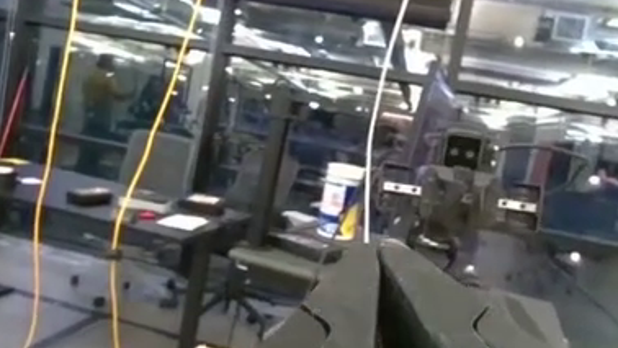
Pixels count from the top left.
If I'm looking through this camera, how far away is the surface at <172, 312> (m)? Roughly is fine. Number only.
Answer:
3.3
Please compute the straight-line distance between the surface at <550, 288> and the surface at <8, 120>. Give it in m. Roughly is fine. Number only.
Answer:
4.0
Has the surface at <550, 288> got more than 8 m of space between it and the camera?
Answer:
No.
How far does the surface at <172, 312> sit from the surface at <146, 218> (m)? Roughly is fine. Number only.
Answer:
1.3
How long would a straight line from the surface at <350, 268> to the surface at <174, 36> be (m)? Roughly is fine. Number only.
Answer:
3.9
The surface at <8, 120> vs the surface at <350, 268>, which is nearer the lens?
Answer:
surface at <350, 268>
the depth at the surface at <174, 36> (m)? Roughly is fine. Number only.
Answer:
3.8
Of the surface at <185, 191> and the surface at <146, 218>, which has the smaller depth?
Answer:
surface at <146, 218>
